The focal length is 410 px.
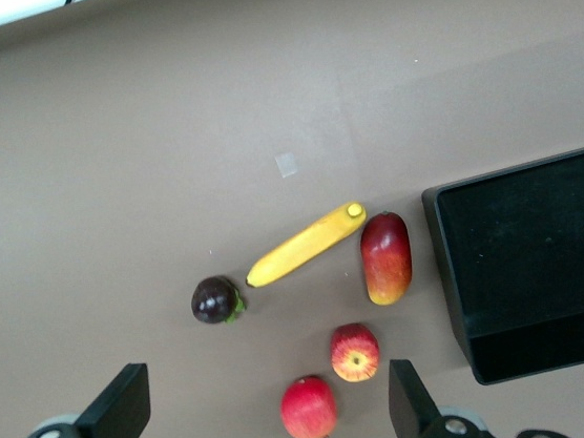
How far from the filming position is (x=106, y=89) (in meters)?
0.555

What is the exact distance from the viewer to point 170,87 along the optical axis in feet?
1.801

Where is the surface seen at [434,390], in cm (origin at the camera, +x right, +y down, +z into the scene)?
(20.5, 24.7, 58.2)

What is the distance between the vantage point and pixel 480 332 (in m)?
0.564

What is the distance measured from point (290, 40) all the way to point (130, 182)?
0.291 metres

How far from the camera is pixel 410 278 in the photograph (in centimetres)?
52.1

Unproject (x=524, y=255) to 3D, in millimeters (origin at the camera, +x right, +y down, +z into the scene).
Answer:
(316, 50, 545)

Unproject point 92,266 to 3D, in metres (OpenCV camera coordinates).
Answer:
(-0.288, 0.068, 0.590)

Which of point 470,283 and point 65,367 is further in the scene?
point 65,367

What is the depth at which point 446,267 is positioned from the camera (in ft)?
1.582

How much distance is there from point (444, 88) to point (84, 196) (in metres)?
0.515

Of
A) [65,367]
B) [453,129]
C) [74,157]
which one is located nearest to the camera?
[453,129]

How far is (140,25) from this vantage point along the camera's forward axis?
541 mm

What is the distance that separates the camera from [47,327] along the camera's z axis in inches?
23.92

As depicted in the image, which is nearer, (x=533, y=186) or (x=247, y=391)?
(x=533, y=186)

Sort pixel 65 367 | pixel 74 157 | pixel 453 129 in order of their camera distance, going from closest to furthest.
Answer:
pixel 453 129 → pixel 74 157 → pixel 65 367

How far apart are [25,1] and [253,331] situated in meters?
0.545

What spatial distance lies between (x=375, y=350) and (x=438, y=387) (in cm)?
14.0

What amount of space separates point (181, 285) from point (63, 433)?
0.492m

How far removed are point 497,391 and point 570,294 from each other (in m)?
0.170

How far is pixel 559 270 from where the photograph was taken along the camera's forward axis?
1.787ft

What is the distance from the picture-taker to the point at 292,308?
0.579 metres
